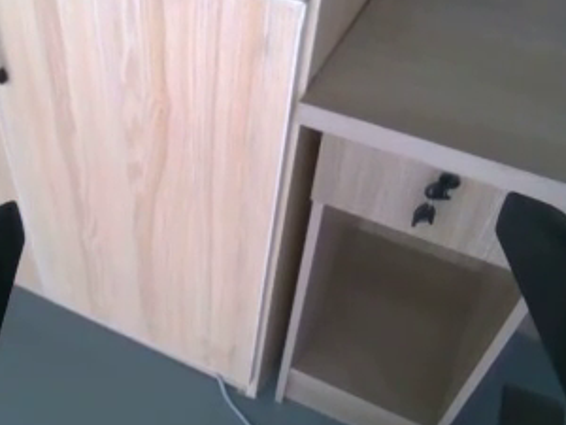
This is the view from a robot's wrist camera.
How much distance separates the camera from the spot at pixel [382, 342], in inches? ~41.5 inches
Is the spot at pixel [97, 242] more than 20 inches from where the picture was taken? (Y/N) Y
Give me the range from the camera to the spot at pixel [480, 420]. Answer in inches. ~42.8 inches
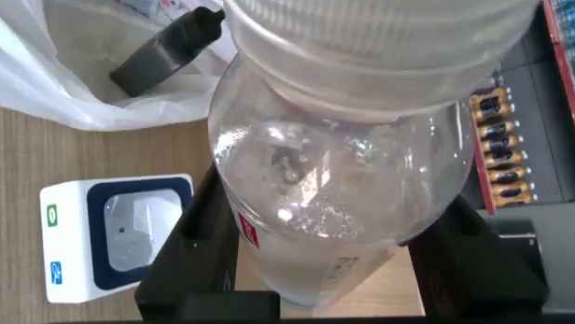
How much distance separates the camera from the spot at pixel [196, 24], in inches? ~11.0 inches
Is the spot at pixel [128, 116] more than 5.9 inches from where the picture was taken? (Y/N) Y
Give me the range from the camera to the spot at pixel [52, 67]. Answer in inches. ~9.1 inches
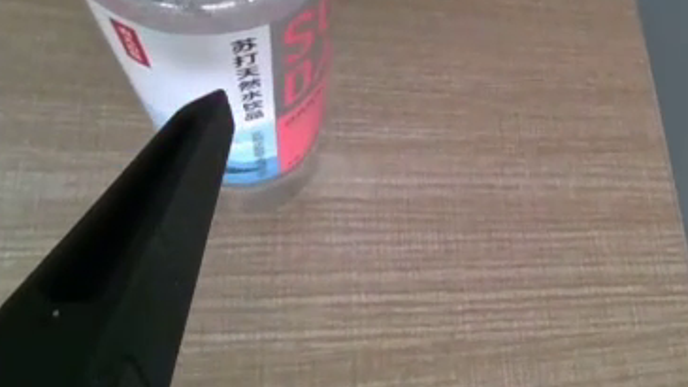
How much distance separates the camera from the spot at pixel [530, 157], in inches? ~11.0 inches
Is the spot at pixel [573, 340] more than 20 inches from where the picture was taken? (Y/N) N
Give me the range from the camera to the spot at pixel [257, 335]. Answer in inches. ~10.0 inches
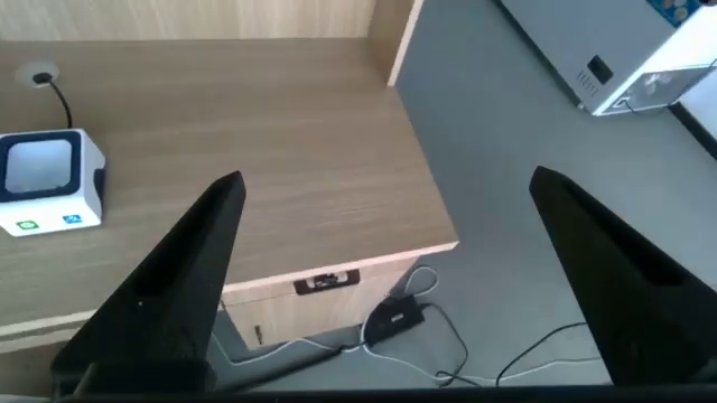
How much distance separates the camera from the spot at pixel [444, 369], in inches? ~45.1 inches
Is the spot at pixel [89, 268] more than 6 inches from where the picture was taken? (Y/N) Y
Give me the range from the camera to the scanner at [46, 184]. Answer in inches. ~15.5 inches
